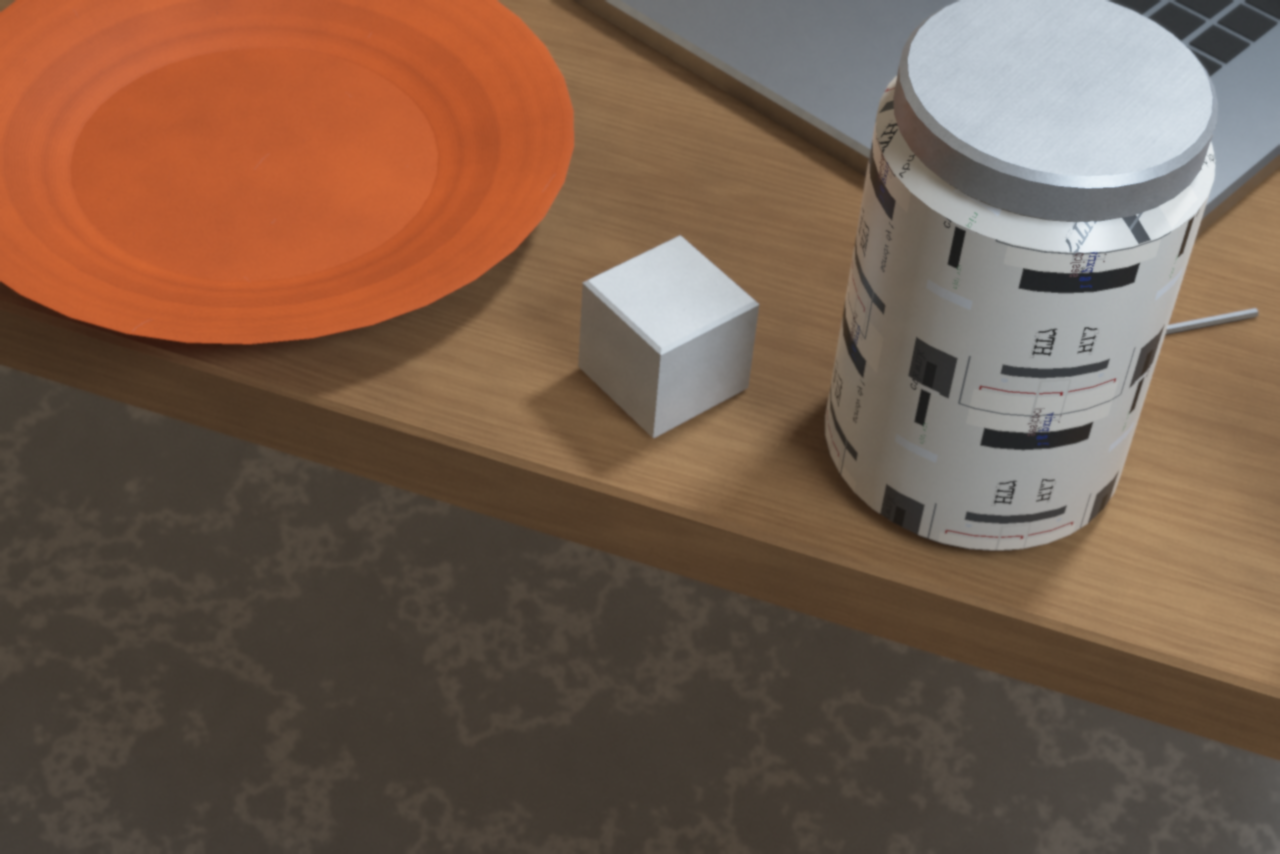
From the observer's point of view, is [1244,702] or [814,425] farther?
[814,425]

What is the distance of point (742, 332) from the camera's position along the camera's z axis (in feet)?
2.194

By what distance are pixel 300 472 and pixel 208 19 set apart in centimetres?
108.9

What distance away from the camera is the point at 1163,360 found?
0.712 m

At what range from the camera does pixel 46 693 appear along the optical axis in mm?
1688

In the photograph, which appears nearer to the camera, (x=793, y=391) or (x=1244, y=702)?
(x=1244, y=702)

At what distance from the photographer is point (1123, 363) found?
1.969ft

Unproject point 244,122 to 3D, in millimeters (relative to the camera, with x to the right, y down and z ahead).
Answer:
(-134, -104, 761)

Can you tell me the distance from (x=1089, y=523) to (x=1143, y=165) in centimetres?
14.2

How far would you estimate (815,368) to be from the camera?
0.700 meters

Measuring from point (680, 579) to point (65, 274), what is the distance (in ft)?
3.756

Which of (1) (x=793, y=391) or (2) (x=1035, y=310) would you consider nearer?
(2) (x=1035, y=310)

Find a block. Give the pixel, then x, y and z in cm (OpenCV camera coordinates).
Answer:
[667,335], at (0.8, -2.7, 65.2)

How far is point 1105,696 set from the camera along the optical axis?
647 millimetres

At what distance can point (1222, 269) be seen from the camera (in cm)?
74.4

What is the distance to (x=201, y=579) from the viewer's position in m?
1.773

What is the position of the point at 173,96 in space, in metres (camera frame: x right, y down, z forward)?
(-0.160, -0.113, 0.768)

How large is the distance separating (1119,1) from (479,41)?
9.36 inches
